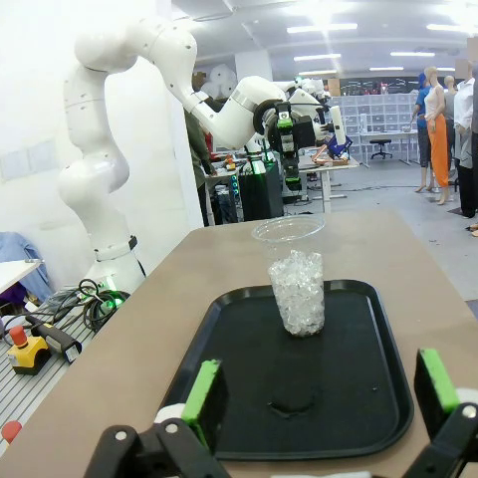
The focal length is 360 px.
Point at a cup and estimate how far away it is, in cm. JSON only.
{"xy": [295, 279], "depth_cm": 43.1}
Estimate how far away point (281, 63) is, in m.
5.17
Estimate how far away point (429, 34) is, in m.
4.76
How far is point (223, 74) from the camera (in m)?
5.22
